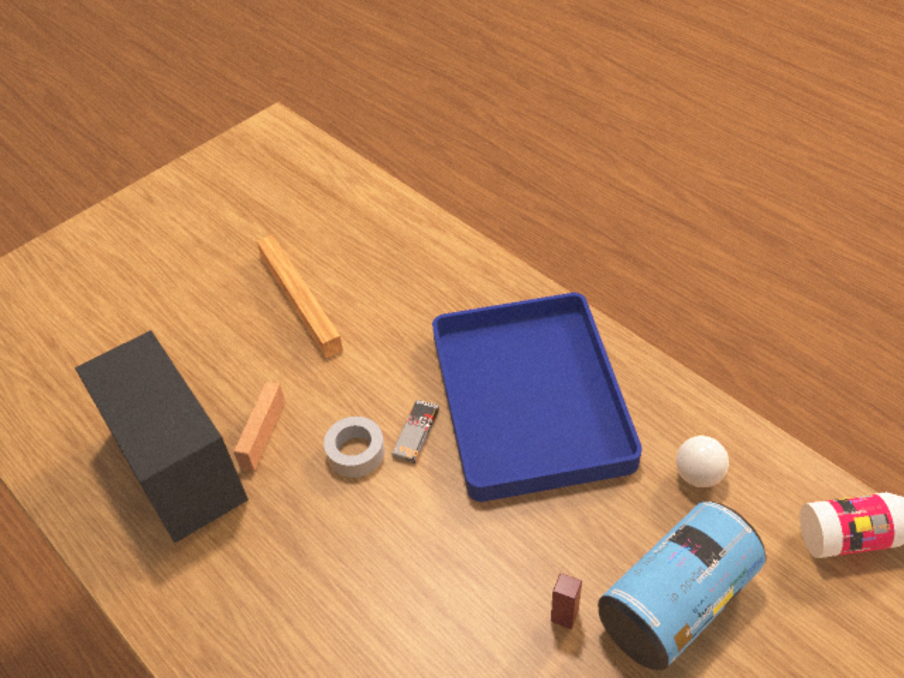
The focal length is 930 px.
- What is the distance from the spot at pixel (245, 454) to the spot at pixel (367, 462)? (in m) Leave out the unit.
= 0.106
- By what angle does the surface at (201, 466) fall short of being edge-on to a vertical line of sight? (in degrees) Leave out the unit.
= 0
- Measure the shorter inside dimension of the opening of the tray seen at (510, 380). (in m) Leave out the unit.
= 0.143
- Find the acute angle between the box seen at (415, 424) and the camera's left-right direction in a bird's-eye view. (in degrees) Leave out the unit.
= 71
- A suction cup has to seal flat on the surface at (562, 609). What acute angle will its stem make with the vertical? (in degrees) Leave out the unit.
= 90
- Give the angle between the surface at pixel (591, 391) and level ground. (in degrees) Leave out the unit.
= 0
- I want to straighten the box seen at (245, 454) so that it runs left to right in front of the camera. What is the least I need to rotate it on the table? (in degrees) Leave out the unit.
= 77
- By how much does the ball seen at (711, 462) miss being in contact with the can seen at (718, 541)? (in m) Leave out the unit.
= 0.032
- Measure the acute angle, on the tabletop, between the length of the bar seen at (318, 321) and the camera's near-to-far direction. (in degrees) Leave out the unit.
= 26
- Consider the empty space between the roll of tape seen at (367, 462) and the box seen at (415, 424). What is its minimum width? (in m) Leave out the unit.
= 0.008
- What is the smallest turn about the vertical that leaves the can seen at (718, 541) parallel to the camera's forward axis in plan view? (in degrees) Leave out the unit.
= 51
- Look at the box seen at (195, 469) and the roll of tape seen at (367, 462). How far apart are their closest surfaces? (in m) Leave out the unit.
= 0.075
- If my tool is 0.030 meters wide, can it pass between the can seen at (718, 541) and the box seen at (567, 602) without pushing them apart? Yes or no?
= no
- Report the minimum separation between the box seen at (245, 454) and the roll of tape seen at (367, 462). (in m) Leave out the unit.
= 0.056
